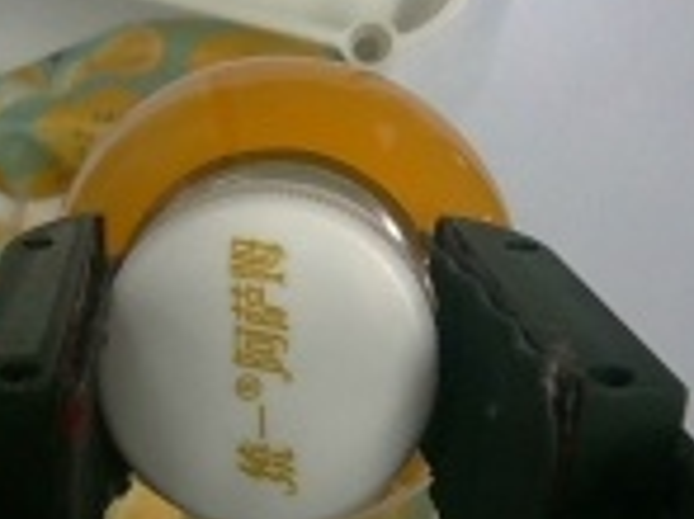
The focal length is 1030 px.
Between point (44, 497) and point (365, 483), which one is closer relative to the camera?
point (44, 497)

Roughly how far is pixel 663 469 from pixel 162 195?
0.058m

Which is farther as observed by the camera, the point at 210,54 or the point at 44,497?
the point at 210,54

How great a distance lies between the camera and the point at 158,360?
0.305ft

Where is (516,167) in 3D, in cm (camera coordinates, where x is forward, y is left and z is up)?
(35.0, -5.4, 3.0)

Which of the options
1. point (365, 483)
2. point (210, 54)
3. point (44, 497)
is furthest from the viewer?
point (210, 54)

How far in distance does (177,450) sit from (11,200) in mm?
189

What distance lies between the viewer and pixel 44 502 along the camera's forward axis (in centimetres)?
7.5

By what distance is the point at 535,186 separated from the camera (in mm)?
351

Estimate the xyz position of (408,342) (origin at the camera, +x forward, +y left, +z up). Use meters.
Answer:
(0.094, -0.005, -0.007)

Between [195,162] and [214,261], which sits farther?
[195,162]

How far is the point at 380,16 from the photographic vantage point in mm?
338

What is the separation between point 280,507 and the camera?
0.096 meters

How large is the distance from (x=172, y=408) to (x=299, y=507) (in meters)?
0.015

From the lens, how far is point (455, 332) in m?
0.097

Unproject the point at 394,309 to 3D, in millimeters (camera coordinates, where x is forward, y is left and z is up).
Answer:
(94, -4, -4)

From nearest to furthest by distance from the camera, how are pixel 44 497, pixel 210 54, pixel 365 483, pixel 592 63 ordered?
pixel 44 497, pixel 365 483, pixel 210 54, pixel 592 63

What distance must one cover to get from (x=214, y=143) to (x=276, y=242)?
2.8 centimetres

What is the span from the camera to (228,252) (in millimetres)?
91

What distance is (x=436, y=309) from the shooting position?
101 millimetres

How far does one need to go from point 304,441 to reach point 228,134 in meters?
0.038

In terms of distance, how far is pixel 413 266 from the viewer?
3.82 inches
